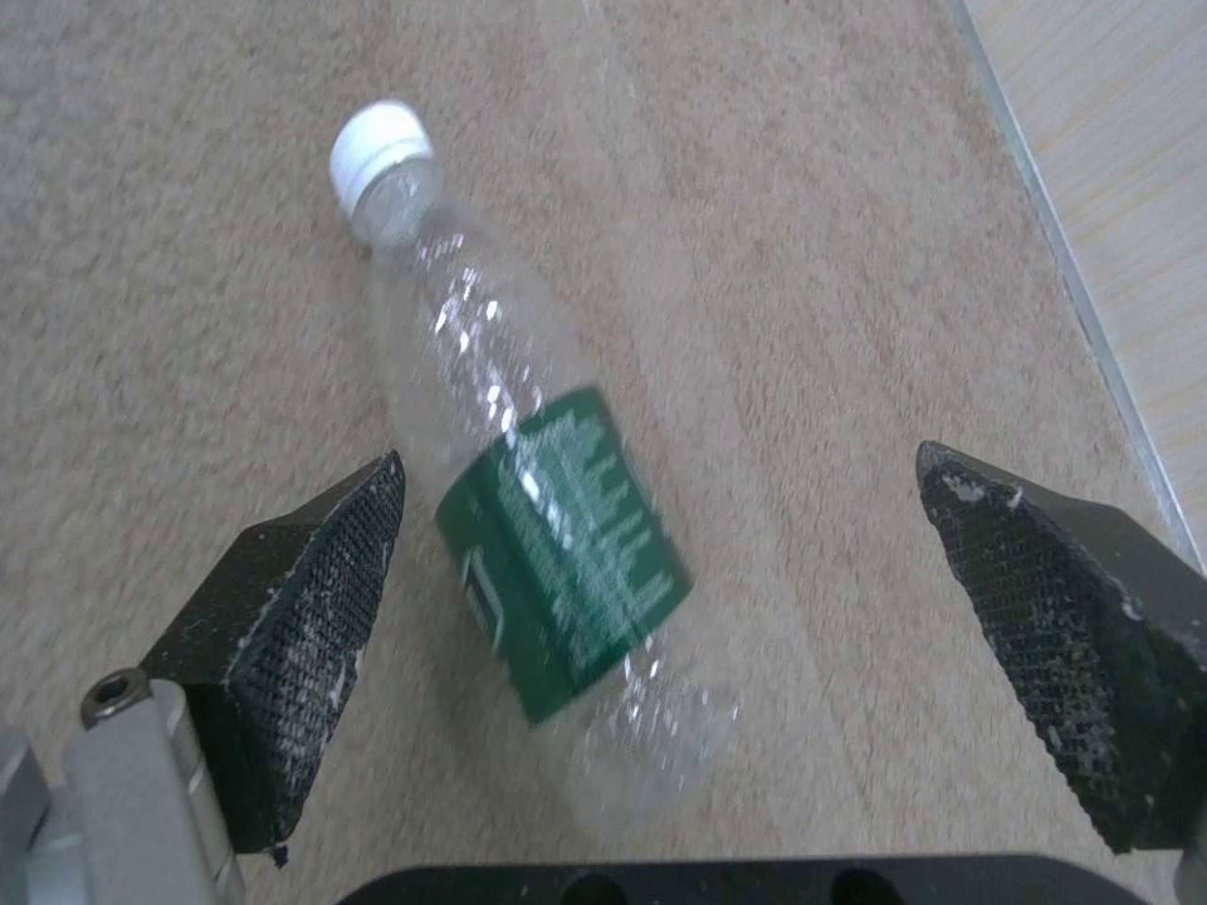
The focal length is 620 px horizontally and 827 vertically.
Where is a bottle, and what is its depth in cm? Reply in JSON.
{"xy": [572, 570], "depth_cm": 15.4}
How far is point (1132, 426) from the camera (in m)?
0.479
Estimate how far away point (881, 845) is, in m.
0.248
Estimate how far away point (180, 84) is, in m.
0.187
